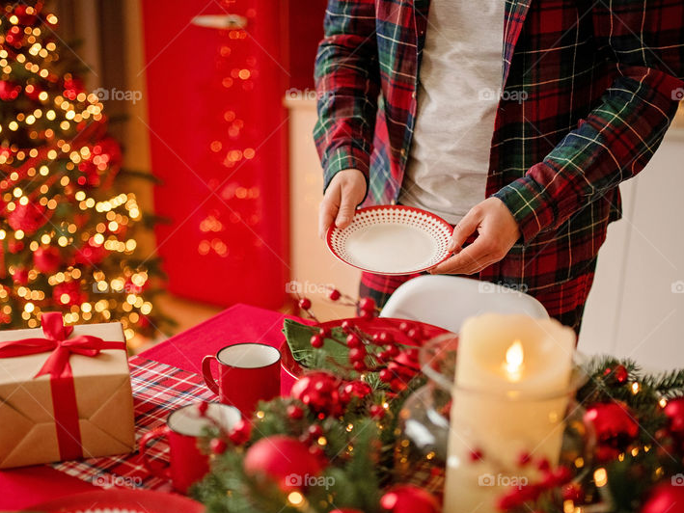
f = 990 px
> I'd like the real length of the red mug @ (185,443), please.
0.12 m
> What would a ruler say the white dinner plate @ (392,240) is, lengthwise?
0.21 m
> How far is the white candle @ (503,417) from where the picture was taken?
0.91 m
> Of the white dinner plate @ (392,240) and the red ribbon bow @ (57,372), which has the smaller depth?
the red ribbon bow
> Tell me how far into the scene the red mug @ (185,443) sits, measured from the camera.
1.18 m
